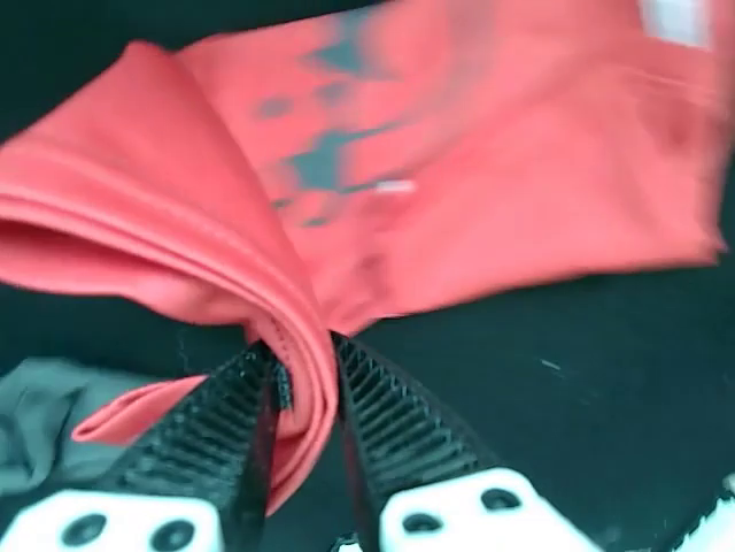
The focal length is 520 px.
> How far into the scene is pixel column 574, row 166, counting from the camera?
roughly 21.9 centimetres
> Find the distance between pixel column 720, row 329 and the camera.
roughly 24.3 centimetres
> What's the depth of pixel column 727, row 511 in this frame?
roughly 25.7 centimetres
> Need depth of pixel column 559, row 360 from the camera.
roughly 25.2 centimetres
> At what distance from the camera does pixel column 527, row 235 appear?
roughly 22.1 centimetres
> distance from camera to pixel column 66, row 359?
roughly 26.7 centimetres
> Could you estimate how far pixel column 647, row 301 is from the camera?
roughly 24.4 centimetres
> Measure pixel column 720, row 329 to pixel column 574, row 166, straight line.
roughly 10.9 centimetres
